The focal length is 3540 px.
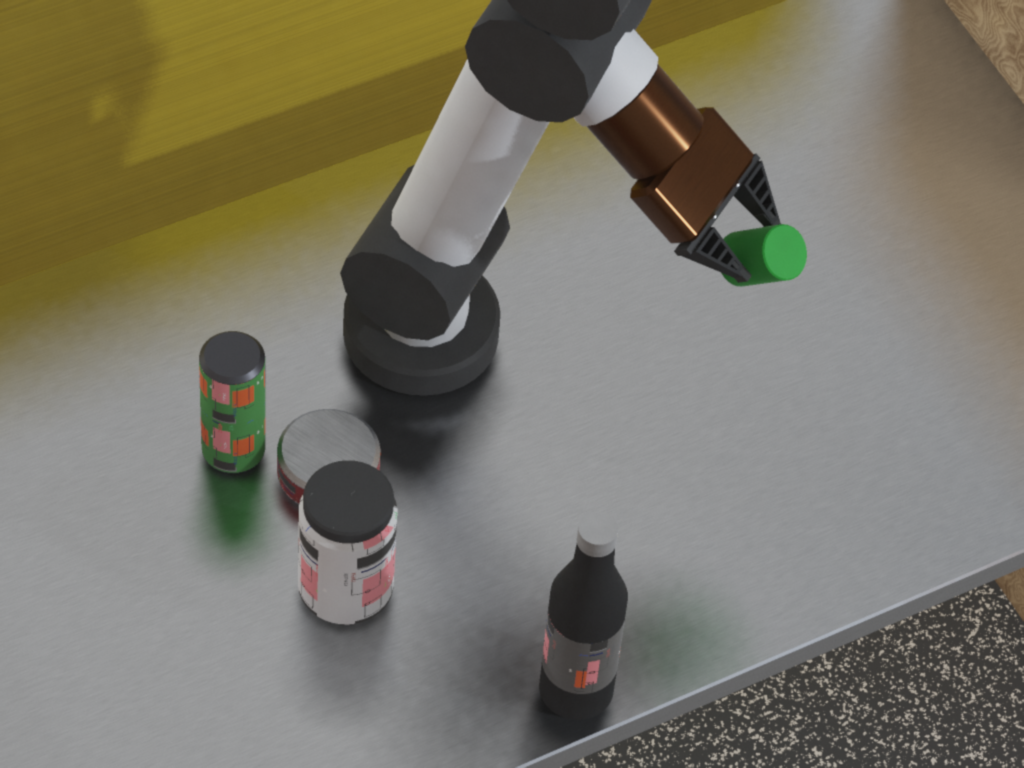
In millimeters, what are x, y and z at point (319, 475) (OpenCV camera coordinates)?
(-151, 72, 2774)

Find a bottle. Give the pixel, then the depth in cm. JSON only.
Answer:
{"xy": [585, 624], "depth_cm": 269.7}

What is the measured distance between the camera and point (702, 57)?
3.226 m

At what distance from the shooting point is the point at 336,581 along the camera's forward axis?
2.793m

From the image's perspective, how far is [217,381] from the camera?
282.4cm

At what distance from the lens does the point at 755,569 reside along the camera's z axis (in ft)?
9.526

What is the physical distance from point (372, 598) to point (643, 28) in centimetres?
86.3

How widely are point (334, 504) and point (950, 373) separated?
591mm

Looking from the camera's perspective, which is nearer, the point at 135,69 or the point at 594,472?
the point at 594,472

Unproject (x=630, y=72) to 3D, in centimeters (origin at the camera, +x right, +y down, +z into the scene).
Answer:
(8.8, -23.1, 262.1)

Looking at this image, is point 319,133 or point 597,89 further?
point 319,133

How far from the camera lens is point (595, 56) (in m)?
2.586

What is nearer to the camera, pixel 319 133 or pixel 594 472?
pixel 594 472

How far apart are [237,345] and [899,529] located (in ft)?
1.870

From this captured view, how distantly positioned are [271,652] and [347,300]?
1.101 feet

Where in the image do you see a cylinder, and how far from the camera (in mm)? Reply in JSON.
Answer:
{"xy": [768, 253], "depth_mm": 2694}

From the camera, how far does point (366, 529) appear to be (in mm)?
2747

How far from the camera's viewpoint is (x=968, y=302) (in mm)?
3078

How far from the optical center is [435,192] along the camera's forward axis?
2.800 metres
